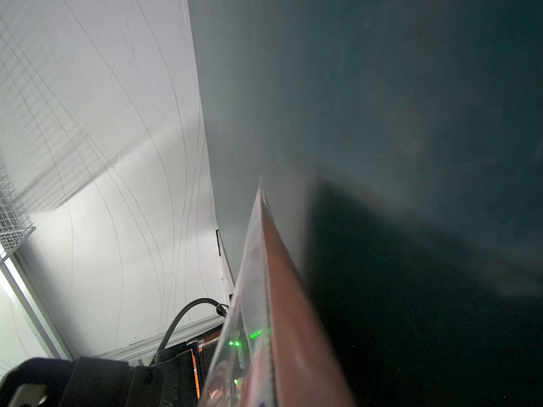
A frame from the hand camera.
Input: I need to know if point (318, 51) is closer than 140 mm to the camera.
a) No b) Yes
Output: b)
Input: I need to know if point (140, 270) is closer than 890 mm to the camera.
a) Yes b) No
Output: a)
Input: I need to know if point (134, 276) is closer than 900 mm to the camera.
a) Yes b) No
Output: a)
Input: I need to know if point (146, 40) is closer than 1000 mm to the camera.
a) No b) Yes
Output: b)
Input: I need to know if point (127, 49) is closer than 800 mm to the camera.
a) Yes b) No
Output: a)
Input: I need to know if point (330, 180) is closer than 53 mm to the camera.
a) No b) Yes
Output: a)
